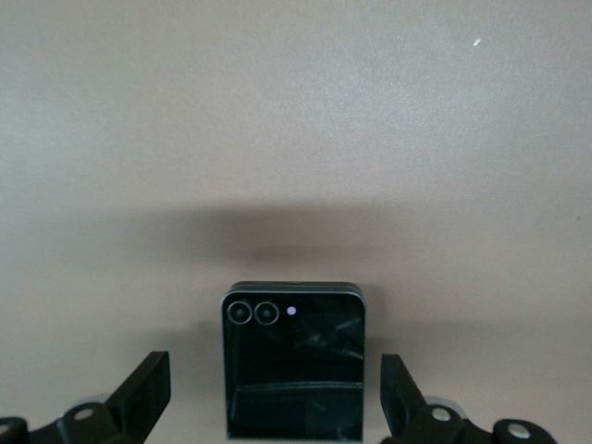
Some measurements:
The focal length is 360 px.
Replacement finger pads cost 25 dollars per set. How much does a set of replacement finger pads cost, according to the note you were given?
A set of replacement finger pads costs 25 dollars.
Does pixel (94, 219) or pixel (523, 23) sit farther from the camera?
Of pixel (94, 219) and pixel (523, 23), the one with the larger depth is pixel (94, 219).
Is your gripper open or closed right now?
My gripper is open, with its two fingers spread apart.
depth of pixel (91, 107)
The range from the camera to pixel (91, 107) is 177 mm.
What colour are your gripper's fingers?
Black
Tell me the distance from the viewpoint to the small squarish black phone at (294, 365).
From the lens, the small squarish black phone at (294, 365) is about 177 mm away.
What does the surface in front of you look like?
It is a plain, smooth, pale greyish-beige surface.
